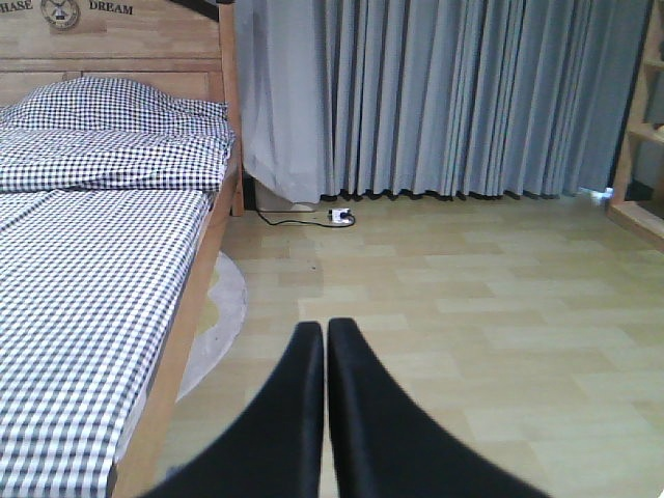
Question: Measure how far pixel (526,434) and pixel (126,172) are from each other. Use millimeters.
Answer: 1374 mm

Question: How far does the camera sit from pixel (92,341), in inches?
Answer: 34.5 in

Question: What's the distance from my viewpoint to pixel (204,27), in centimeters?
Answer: 236.9 cm

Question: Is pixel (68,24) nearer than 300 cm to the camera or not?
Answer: yes

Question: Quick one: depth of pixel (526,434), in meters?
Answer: 1.366 m

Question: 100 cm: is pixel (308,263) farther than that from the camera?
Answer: yes

